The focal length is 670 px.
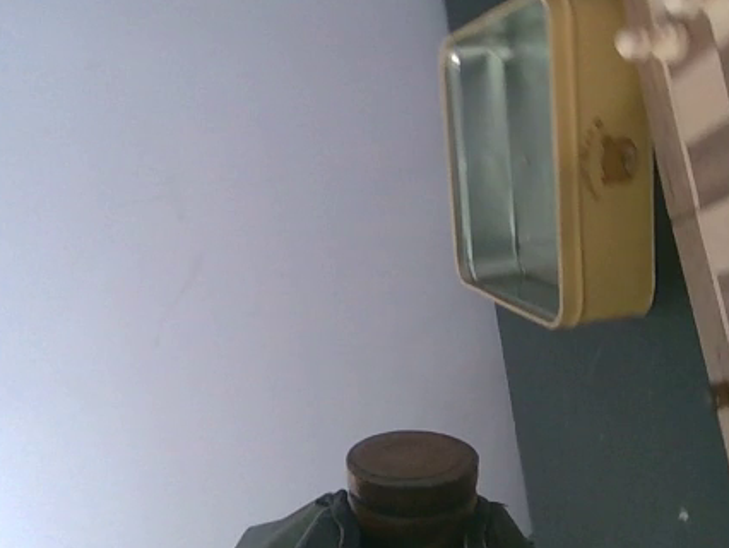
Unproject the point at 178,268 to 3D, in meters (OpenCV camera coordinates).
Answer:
(-0.179, -0.005, 0.655)

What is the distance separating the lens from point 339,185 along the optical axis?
691mm

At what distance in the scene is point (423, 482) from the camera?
0.264 ft

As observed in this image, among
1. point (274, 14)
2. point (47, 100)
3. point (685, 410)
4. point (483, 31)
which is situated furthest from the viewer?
point (274, 14)

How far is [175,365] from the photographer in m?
0.644

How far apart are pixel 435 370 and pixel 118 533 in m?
0.339

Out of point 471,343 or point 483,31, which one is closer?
point 483,31

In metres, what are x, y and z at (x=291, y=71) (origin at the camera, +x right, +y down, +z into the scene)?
(-0.074, -0.206, 0.697)

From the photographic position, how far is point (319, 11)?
2.330ft

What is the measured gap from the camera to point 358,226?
68.8cm

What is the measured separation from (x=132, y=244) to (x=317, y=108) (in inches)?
8.97

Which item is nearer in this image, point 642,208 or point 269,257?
point 642,208

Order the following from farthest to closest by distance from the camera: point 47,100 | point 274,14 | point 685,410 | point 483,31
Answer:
point 274,14
point 47,100
point 483,31
point 685,410

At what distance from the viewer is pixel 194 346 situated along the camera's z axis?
0.649 metres

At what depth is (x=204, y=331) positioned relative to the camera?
0.652m

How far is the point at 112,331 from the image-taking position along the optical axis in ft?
2.094

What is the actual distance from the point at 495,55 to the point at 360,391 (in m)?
0.340

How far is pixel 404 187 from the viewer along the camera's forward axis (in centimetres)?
70.1

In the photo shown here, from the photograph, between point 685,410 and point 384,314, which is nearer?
point 685,410

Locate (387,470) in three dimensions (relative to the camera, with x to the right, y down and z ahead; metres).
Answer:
(0.003, 0.025, 0.085)

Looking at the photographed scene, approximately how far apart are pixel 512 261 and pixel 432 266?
16.6cm

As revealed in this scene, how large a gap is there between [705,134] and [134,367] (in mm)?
531

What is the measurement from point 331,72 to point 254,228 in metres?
0.182
